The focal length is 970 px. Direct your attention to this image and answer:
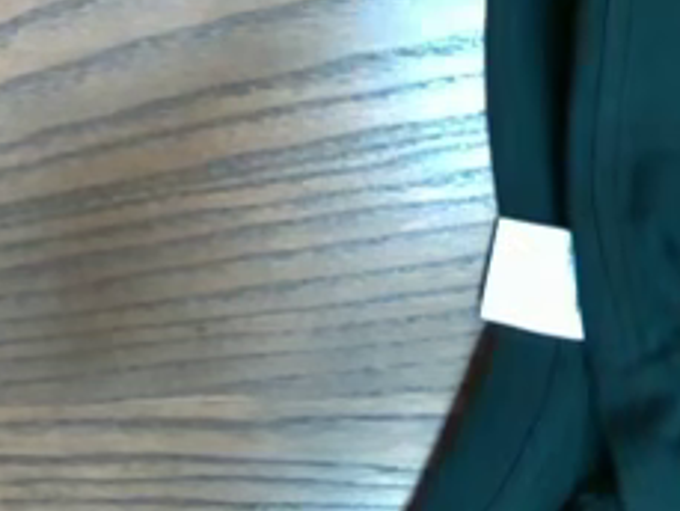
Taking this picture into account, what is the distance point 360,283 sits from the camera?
9.57 inches

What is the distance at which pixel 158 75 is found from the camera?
23.4 centimetres

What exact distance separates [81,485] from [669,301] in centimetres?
15.7

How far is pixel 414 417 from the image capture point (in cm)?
24.9

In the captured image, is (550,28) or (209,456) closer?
(550,28)

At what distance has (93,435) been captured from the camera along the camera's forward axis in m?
0.250

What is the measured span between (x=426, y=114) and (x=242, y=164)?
47mm

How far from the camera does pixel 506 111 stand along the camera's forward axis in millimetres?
234

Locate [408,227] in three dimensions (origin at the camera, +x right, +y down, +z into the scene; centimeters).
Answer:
(1.7, -0.7, 24.1)

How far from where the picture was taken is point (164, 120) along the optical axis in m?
0.236

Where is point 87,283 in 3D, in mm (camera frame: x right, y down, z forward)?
(-62, 7, 243)

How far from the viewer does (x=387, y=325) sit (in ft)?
0.804

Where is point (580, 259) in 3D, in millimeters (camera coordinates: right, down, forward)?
(59, 1, 233)

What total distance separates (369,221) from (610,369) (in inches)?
2.77

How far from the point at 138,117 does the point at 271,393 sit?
0.250 ft

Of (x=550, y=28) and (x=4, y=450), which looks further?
(x=4, y=450)

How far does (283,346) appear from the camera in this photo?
0.246 m

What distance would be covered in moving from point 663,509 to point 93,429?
146 millimetres

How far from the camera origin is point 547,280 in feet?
0.785

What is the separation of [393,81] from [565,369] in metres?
0.083
